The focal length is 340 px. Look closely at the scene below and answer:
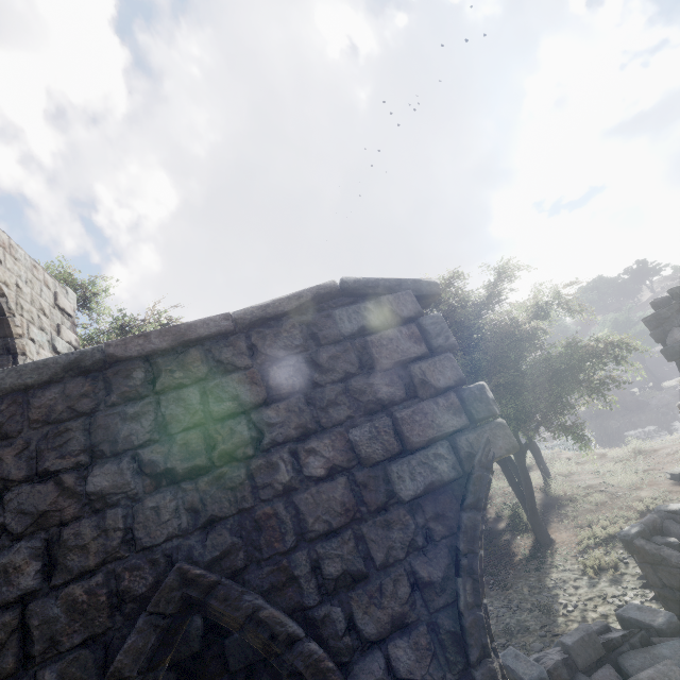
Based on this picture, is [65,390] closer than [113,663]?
No

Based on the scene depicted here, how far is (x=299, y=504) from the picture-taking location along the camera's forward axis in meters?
2.95

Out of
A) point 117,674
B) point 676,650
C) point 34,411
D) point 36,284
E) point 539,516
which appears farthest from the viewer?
point 539,516

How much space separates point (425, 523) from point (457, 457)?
26.7 inches

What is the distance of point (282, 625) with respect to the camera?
8.27 ft

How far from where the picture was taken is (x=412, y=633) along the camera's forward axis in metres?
2.66

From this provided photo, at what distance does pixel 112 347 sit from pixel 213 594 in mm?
2345

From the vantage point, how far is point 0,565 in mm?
2527

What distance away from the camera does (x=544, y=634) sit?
7.87 meters

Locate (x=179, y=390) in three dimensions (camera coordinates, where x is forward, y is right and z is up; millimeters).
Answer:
(3238, -1533, -481)

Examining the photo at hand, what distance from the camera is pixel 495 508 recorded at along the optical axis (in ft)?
50.8

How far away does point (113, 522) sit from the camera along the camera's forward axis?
2729mm

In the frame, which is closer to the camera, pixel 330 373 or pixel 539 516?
pixel 330 373

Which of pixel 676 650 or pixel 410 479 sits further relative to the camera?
pixel 676 650

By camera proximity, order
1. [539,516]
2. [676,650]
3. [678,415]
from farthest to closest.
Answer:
[678,415] → [539,516] → [676,650]

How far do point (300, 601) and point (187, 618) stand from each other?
878mm

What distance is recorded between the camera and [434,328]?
385 centimetres

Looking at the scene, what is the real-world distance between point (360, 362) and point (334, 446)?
35.5 inches

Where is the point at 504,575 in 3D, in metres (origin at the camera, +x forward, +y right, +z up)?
(11.01, 5.31, -7.62)

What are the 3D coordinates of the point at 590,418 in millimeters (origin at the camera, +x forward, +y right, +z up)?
(48188, 35463, -11068)

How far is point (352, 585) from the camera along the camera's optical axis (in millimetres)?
2742

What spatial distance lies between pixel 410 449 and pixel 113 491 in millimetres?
2596

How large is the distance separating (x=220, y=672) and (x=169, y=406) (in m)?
4.09
